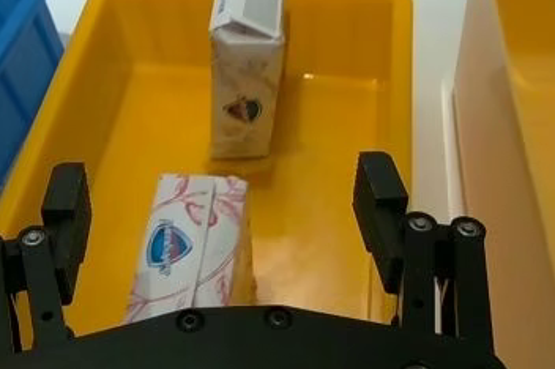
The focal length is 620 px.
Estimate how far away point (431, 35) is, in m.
0.41
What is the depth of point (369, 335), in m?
0.11
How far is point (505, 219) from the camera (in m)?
0.24
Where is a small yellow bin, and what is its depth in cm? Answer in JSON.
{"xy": [123, 112], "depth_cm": 39.3}
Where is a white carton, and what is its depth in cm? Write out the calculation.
Location: (246, 22)
Edges: (212, 49), (283, 52)
Size in pixels = sqrt((283 - 212)**2 + (52 - 49)**2) = 71 px
True size ~ 3.2 cm
Distance from the camera = focal length * true size / size in pixels = 620 * 3.2 / 71 = 27.9 cm
